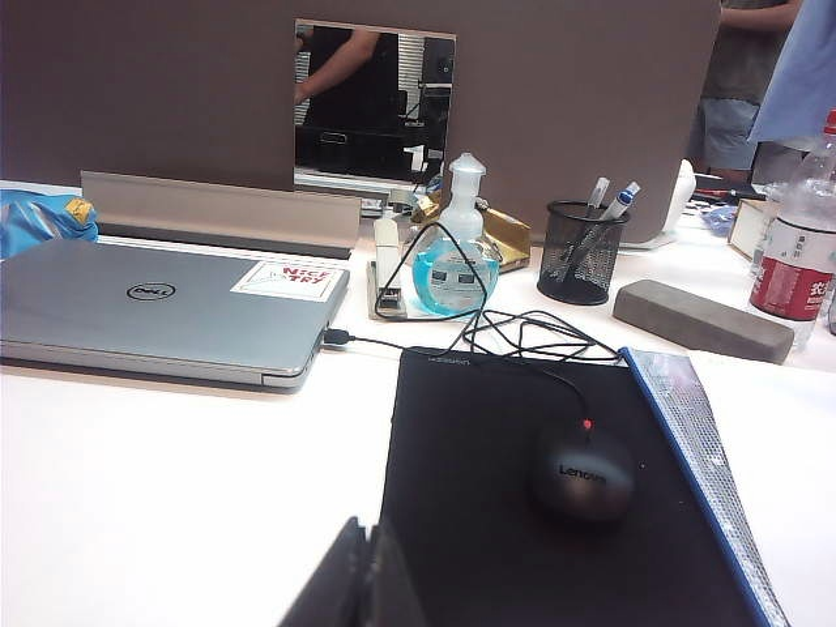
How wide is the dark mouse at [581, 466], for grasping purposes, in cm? About 5.9 cm
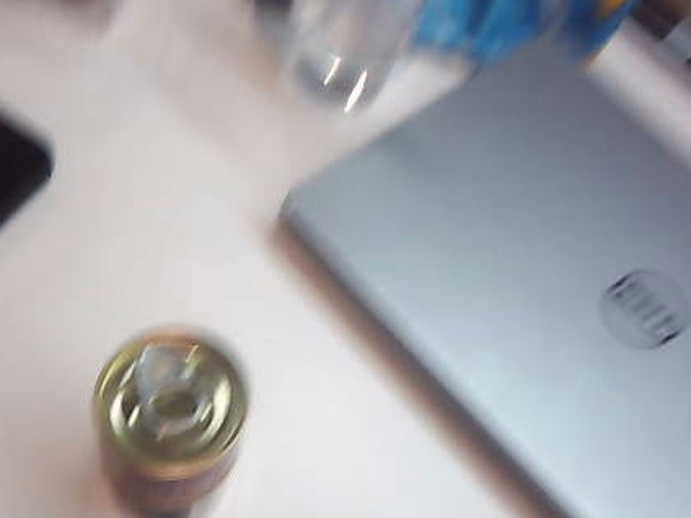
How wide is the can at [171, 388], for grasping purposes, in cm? About 5.1 cm
